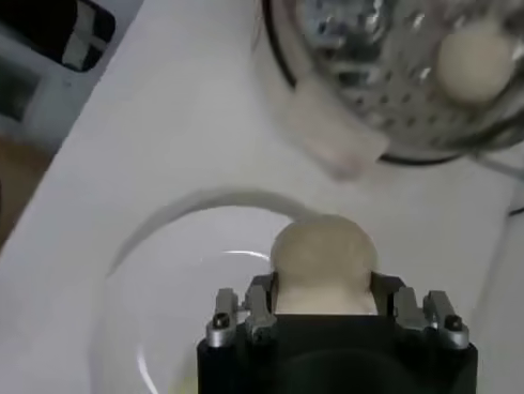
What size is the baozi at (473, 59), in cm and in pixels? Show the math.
Physical size ≈ 7.4 cm
Opposite edges: (459, 30), (493, 98)
Size in pixels = √((493 - 459)² + (98 - 30)²) = 76 px
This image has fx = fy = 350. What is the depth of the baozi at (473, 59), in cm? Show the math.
Distance from the camera = focal length · physical size / size in pixels = 350 · 7.4 / 76 = 34.1 cm
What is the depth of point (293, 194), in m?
0.458
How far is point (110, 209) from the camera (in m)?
0.400
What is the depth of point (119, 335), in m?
0.385
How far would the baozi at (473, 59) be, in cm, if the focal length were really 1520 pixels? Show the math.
Distance from the camera = focal length · physical size / size in pixels = 1520 · 7.4 / 76 = 148.0 cm
